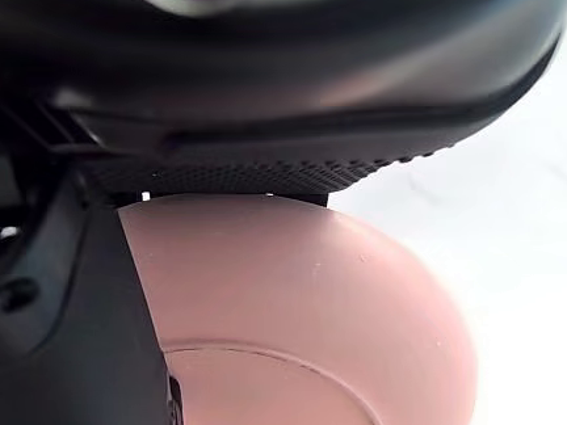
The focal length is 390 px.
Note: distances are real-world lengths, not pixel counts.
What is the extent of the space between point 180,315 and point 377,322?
2.02 inches

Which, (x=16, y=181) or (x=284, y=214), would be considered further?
(x=284, y=214)

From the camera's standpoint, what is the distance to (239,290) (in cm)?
9.7

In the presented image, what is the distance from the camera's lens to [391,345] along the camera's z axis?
0.346 feet

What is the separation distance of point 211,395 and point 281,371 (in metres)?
0.022

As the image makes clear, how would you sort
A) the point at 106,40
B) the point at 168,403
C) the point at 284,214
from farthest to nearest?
the point at 284,214 → the point at 168,403 → the point at 106,40

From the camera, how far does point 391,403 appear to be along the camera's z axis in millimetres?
107

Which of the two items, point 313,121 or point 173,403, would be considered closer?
point 313,121

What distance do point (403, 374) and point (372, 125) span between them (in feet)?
0.251

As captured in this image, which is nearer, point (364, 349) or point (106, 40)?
point (106, 40)

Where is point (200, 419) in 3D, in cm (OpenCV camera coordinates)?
(-2.4, 6.1, 10.7)

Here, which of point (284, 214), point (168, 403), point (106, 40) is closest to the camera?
point (106, 40)

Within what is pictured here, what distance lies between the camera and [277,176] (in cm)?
8.5

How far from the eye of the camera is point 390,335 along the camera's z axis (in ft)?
0.346

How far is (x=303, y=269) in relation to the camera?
0.100 metres

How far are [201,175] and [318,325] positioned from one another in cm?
4.9

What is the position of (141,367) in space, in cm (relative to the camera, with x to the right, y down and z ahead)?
(-2.7, 2.9, 6.9)

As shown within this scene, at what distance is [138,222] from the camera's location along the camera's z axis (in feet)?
0.314

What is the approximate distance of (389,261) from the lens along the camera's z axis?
108 millimetres

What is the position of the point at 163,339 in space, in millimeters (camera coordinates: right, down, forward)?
(-30, 32, 93)

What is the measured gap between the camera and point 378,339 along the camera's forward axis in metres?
0.104
